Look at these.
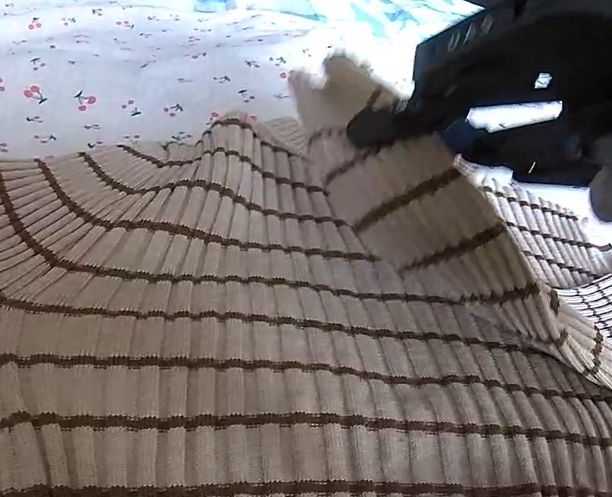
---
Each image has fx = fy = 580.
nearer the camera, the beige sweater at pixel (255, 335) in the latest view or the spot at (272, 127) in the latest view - the beige sweater at pixel (255, 335) in the latest view
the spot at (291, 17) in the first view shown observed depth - 641 millimeters
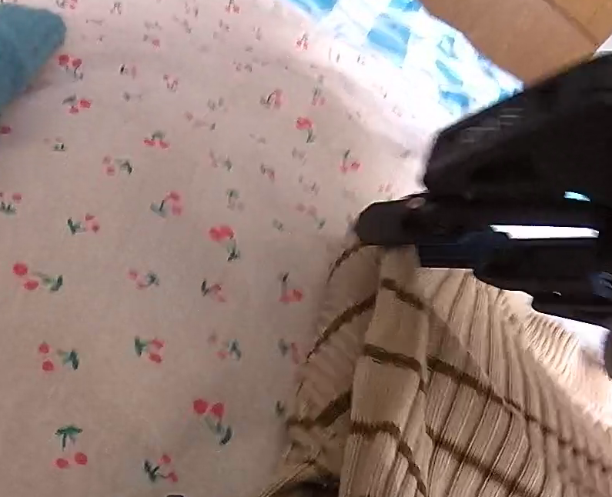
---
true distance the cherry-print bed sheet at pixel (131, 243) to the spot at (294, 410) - 93 millimeters
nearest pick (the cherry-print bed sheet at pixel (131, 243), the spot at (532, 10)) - the cherry-print bed sheet at pixel (131, 243)
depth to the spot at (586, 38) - 2074 millimeters
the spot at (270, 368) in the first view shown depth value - 219 millimeters
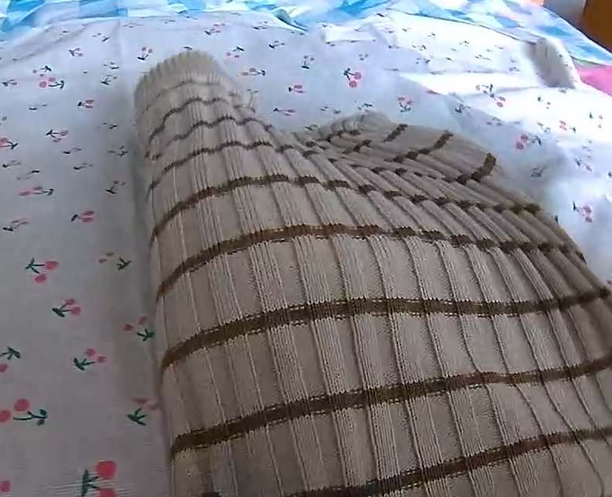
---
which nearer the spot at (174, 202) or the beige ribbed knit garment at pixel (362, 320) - the beige ribbed knit garment at pixel (362, 320)
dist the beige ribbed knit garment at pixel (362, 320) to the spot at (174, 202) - 94 millimeters
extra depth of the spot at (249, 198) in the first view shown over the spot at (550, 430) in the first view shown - 60 millimeters
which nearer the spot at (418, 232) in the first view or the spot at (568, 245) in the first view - the spot at (418, 232) in the first view
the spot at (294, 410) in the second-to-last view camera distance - 207 millimeters
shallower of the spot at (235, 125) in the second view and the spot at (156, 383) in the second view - the spot at (156, 383) in the second view
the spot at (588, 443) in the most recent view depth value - 165 millimeters
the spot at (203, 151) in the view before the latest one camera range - 295 millimeters
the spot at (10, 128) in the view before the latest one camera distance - 236 millimeters
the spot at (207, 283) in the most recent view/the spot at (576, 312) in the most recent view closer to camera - the spot at (207, 283) in the most recent view
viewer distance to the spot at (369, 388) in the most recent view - 159 millimeters
